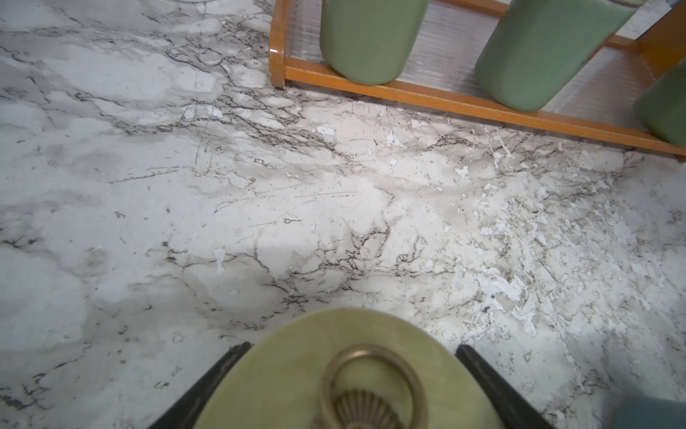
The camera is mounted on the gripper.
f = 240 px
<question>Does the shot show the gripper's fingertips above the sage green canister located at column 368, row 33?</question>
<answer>No.</answer>
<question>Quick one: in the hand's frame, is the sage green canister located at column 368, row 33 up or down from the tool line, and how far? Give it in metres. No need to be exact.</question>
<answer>The up/down move of the end effector in its own frame that lines it up with the sage green canister located at column 368, row 33 is 0.12 m up.</answer>
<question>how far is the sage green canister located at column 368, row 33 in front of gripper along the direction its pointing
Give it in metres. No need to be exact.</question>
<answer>About 0.13 m, forward only.</answer>
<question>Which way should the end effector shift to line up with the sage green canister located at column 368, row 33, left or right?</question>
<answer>For the sage green canister located at column 368, row 33, it's right.</answer>
